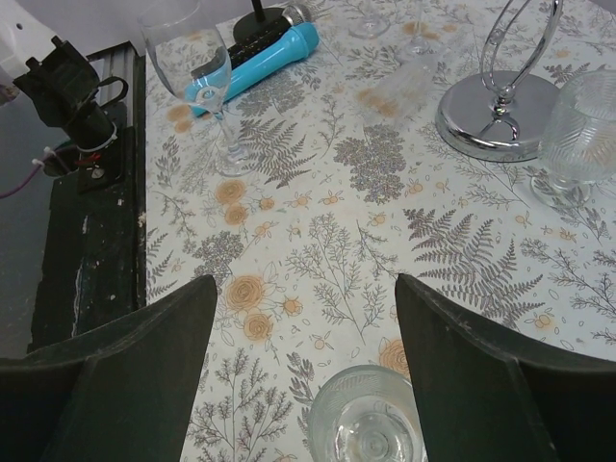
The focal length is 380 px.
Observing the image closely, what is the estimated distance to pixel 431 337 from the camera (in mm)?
108

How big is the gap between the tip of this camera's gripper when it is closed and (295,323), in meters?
0.223

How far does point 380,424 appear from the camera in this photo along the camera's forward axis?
0.258 m

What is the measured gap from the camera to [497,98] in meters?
0.442

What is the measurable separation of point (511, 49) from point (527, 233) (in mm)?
316

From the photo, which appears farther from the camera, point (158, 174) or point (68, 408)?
point (158, 174)

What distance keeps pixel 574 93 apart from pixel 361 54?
353 millimetres

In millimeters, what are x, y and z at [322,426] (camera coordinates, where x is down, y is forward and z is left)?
(117, 229, -9)

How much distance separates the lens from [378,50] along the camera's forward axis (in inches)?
23.19

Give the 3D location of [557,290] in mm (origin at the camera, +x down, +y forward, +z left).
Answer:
(49, 332, -221)

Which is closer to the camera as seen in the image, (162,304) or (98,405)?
(98,405)

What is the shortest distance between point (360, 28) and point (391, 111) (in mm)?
227

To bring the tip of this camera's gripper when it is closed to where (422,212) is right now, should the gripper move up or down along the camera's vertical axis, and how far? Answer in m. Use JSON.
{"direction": "up", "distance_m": 0.044}

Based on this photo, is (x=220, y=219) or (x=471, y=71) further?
(x=471, y=71)

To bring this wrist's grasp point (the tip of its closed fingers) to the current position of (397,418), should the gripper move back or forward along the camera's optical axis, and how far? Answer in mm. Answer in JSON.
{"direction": "forward", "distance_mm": 101}

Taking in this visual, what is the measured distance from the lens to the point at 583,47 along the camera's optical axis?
0.504 meters

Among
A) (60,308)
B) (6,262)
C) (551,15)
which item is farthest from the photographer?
(6,262)

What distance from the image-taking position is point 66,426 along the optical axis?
0.200 feet

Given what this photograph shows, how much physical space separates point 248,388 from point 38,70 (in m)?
0.450

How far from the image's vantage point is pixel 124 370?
0.255 feet

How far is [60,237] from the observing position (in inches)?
19.36

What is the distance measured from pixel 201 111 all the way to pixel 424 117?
1.073 feet

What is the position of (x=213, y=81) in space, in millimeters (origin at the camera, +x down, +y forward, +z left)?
(-161, 394, 100)

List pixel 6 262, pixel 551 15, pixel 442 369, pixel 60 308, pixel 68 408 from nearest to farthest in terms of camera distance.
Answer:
pixel 68 408
pixel 442 369
pixel 551 15
pixel 60 308
pixel 6 262

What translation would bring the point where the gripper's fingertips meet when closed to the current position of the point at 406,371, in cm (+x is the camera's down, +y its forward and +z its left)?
(9.5, 16.9, -8.4)

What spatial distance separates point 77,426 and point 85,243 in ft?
1.580

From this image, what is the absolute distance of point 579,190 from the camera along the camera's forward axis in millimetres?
383
